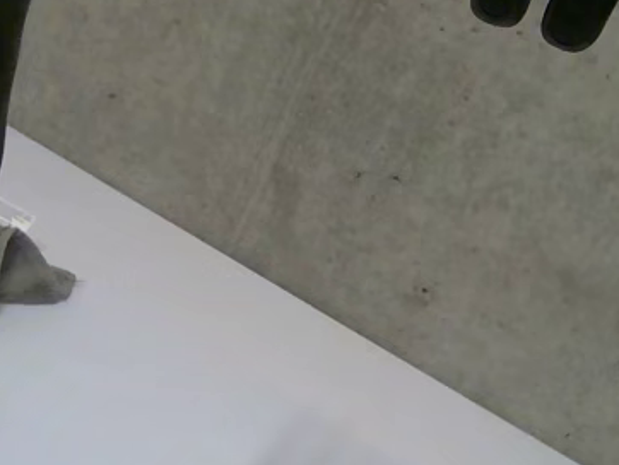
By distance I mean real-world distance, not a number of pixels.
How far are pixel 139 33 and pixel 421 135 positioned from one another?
343 millimetres

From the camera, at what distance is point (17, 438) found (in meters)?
0.42

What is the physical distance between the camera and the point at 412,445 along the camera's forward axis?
0.60 m

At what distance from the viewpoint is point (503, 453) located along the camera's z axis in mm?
630

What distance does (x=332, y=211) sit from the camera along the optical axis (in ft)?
2.33

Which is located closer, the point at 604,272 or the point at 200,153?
the point at 604,272

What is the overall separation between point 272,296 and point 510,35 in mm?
353

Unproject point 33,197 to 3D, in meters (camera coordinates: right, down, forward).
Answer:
(-0.292, -0.038, 0.709)

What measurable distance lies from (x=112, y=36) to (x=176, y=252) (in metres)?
0.27

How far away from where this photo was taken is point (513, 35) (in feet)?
2.00

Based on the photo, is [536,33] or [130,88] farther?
[130,88]

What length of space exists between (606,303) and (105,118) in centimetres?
57.8

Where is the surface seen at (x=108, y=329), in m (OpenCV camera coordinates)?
(-0.164, 0.078, 0.554)

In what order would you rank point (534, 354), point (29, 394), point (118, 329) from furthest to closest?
point (534, 354), point (118, 329), point (29, 394)

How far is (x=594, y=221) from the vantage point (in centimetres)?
62.0

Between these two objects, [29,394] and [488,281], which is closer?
[29,394]

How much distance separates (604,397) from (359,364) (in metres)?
0.23

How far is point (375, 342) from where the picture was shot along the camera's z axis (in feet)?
2.37

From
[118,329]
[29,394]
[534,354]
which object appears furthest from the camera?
[534,354]

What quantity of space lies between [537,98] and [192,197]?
0.39 m

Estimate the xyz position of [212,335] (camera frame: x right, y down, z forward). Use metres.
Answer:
(-0.086, 0.091, 0.606)

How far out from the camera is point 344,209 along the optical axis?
707 millimetres

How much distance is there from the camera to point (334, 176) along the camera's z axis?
70.3 cm
